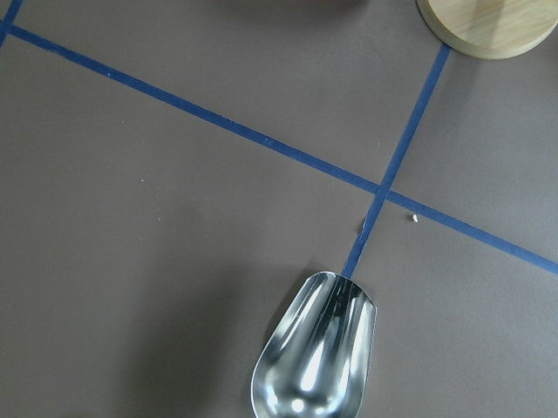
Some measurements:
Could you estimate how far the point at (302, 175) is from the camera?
Its depth is about 390mm.
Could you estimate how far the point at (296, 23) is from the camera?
Its depth is about 396mm.
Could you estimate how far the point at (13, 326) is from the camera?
Its depth is about 379mm.
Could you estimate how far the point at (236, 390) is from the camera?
Its depth is about 380mm.
